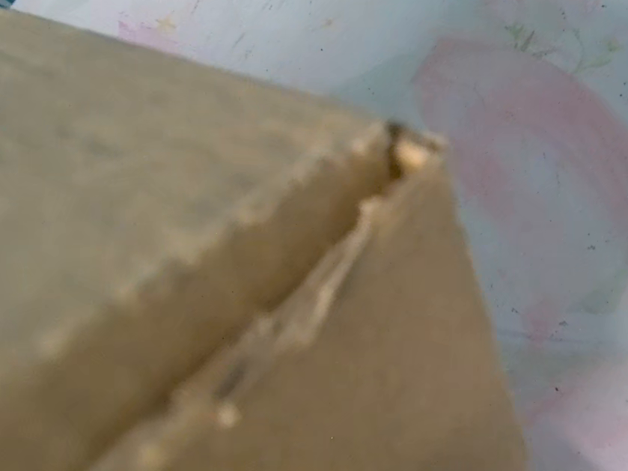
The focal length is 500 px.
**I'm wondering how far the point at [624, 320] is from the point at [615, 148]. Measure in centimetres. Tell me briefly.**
My estimate is 7.7 centimeters.

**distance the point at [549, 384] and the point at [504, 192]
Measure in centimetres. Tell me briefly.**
roughly 9.0 centimeters

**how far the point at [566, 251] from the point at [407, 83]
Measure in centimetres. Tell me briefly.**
Roughly 12.9 centimeters.

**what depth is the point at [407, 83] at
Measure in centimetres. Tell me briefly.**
29.0 centimeters.

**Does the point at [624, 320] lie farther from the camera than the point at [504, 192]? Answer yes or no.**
No

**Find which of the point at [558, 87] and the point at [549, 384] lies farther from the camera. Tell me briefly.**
It would be the point at [558, 87].

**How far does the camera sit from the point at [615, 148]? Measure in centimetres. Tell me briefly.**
I'd estimate 22.0 centimeters.

